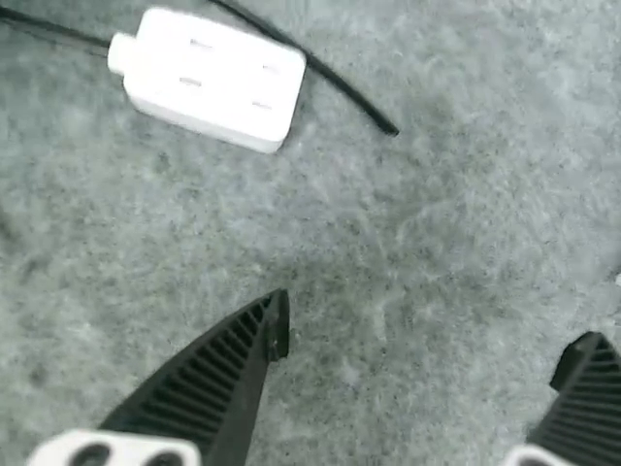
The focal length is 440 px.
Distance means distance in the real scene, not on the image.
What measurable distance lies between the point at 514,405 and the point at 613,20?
176 mm

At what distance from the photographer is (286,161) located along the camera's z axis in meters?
0.155

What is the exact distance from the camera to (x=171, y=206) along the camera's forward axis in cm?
14.4

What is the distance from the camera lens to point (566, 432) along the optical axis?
81 millimetres

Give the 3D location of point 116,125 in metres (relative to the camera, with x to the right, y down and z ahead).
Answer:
(-0.061, -0.033, 0.143)

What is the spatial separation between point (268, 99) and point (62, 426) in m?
0.117

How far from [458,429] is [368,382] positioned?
0.130 ft

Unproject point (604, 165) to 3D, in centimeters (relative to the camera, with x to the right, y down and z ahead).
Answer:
(13.1, -2.7, 19.3)

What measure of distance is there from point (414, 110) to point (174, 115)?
0.293ft

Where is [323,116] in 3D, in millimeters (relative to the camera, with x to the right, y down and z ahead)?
(6, -41, 160)

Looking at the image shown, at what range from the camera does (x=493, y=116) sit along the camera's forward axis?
0.179 metres

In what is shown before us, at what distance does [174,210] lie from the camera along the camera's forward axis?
14.4 cm

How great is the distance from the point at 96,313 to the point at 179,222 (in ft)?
0.121

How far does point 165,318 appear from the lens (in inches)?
5.53

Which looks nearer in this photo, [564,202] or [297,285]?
[297,285]

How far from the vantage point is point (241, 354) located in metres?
0.104

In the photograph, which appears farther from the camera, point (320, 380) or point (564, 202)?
point (564, 202)

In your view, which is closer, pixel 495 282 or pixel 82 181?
pixel 82 181

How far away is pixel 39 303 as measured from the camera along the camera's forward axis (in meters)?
0.133

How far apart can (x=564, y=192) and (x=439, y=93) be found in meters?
0.069

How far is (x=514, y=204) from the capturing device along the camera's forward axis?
179 mm
